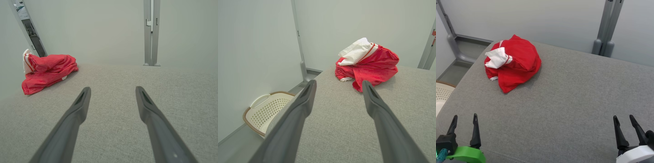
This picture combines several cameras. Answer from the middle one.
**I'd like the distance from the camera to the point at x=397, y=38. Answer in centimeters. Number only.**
67

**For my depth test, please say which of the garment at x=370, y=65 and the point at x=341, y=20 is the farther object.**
point at x=341, y=20

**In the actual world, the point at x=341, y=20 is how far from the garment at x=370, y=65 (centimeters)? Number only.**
59

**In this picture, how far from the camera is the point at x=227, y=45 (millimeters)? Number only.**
457

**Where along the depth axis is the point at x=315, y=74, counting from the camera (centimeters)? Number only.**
114

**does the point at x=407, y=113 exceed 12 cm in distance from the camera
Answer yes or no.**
yes

